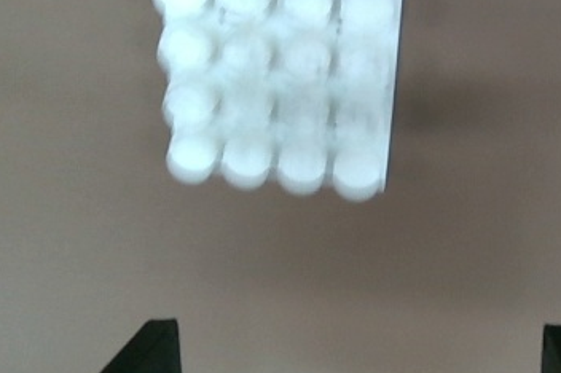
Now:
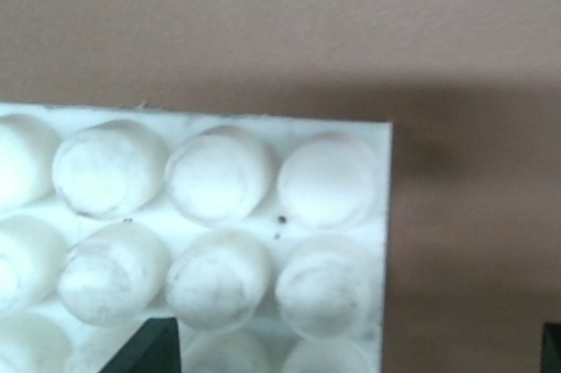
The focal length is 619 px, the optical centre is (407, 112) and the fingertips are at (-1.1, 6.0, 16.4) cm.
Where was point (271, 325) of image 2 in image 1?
[334, 82]
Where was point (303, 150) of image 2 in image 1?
out of view
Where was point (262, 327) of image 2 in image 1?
[329, 83]
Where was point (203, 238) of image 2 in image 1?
[299, 38]
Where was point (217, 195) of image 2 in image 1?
[308, 8]
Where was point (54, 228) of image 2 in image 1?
[219, 23]
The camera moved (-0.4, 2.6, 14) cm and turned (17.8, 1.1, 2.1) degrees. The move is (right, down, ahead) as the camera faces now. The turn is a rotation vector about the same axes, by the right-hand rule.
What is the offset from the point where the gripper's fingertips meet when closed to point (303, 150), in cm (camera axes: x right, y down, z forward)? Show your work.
Same point in image 1: out of view, so can't triangulate
Depth by eye ≈ 16.4 cm
Right of the camera = (x − centre x) × depth / focal length = (303 − 407) × 16.4 / 619 = -2.8 cm
Down from the camera = (y − centre y) × depth / focal length = (150 − 112) × 16.4 / 619 = 1.0 cm
Offset = (right, down, depth) − fingertips = (-2.8, 1.0, 16.4) − (-1.1, 6.0, 16.4) = (-1.7, -5.0, 0.0) cm
If I closed now, would that point be between the fingertips? no
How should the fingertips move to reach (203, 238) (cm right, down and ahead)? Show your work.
Same point in image 1: (299, 38)
Lens distortion: small
With the camera's turn undone = (299, 38) rotated by (-17.8, -1.1, -2.1) degrees = (286, 237)
Parallax in x = 286 − 203 = 83 px
Pixels from centre = 286 − 407 = -121 px
Depth = (focal length × move right − pixels from centre × move ahead) / parallax = (619 × (-0.4) − (-121) × 14) / 83 = (-247.6 − (-1694)) / 83 = 1446.4 / 83 = 17.4 cm
Right of the camera = (x − centre x) × depth / focal length = (203 − 407) × 17.4 / 619 = -5.7 cm
Down from the camera = (y − centre y) × depth / focal length = (238 − 112) × 17.4 / 619 = 3.5 cm
Offset = (right, down, depth) − fingertips = (-5.7, 3.5, 17.4) − (-1.1, 6.0, 16.4) = (-4.6, -2.5, 1.0) cm
If I closed now, would that point be between the fingertips? no
